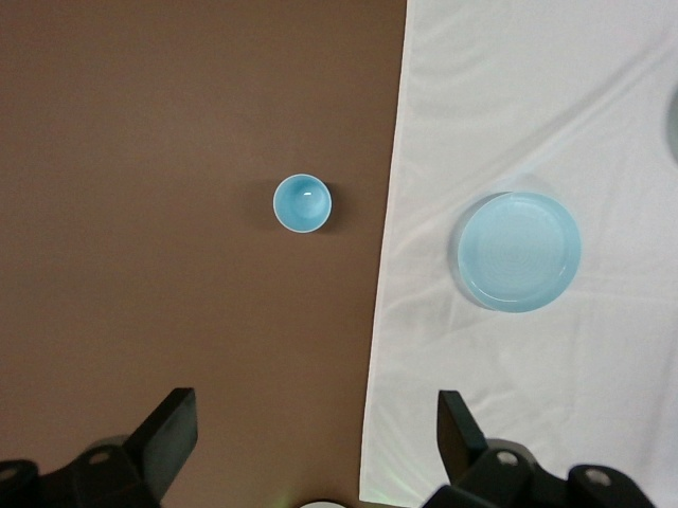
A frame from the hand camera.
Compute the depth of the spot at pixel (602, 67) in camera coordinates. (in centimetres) 58.1 centimetres
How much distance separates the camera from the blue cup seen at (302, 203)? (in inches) 24.2 inches
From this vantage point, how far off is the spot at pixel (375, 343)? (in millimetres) 657 millimetres
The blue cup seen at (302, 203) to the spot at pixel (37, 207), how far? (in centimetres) 41.2 centimetres
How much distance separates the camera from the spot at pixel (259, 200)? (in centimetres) 62.4 centimetres
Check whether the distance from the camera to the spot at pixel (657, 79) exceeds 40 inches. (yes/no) no
